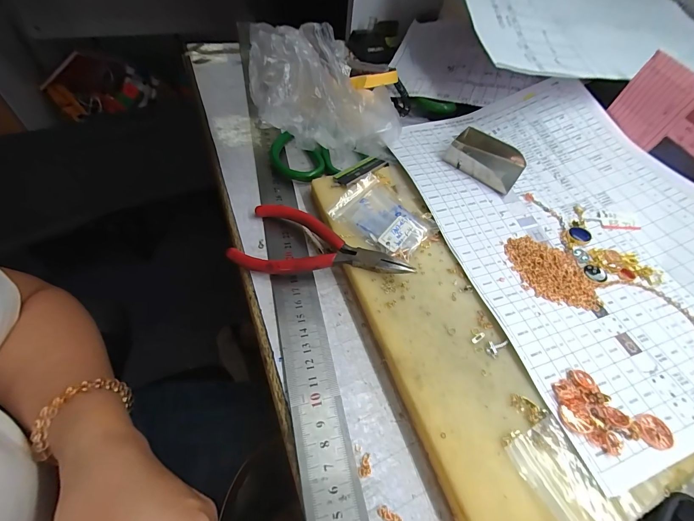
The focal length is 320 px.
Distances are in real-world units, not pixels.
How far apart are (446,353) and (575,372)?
0.074 m

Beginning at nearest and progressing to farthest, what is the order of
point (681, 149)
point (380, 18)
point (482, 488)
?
point (482, 488) → point (681, 149) → point (380, 18)

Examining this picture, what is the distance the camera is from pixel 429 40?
1.282ft

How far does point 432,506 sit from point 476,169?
23.8cm

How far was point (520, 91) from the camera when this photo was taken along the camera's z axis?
323 mm

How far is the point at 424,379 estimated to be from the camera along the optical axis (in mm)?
176

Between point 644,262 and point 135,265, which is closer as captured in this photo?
point 644,262

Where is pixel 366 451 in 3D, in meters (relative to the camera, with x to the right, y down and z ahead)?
(0.010, 0.101, 0.168)

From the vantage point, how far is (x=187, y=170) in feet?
3.849

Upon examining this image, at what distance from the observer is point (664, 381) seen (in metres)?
0.187

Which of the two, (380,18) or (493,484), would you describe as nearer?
(493,484)

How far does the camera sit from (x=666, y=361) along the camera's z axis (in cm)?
19.4

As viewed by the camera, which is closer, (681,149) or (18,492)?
(18,492)

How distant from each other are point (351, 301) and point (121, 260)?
115.0cm

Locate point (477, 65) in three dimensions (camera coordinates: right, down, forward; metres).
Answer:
(0.141, -0.212, 0.343)

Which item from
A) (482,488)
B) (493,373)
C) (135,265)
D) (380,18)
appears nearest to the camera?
(482,488)

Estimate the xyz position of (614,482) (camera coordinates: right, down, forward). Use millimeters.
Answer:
(130, 108, 154)

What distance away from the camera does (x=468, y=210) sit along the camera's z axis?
0.249 meters

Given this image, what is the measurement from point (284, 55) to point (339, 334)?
207 mm

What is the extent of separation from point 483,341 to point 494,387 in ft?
0.086

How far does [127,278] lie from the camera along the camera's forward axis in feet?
3.396

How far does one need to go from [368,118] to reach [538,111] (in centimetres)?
18.1

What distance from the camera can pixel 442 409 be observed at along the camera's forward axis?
168mm
